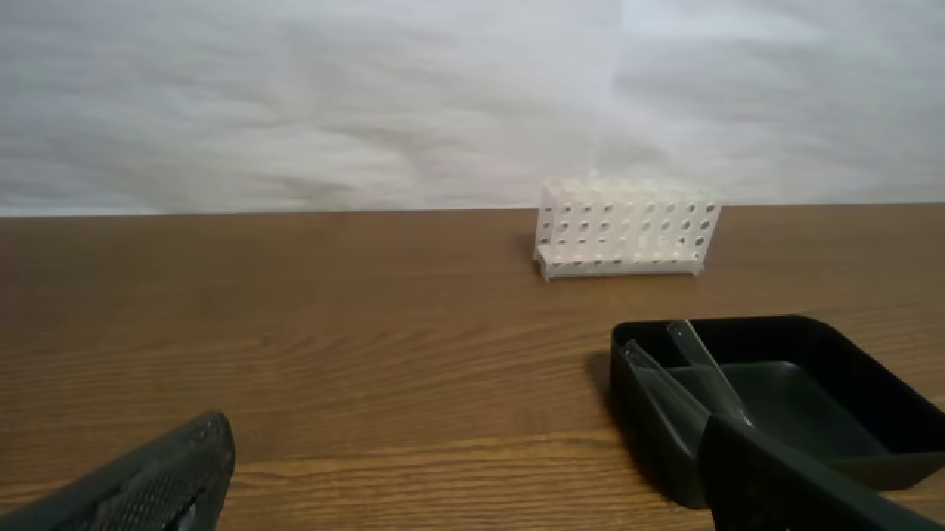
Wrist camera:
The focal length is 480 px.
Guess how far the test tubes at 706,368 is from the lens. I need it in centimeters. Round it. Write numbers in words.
Thirty-seven centimetres
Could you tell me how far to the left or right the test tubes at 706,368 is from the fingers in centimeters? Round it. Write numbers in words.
Eighteen centimetres to the right
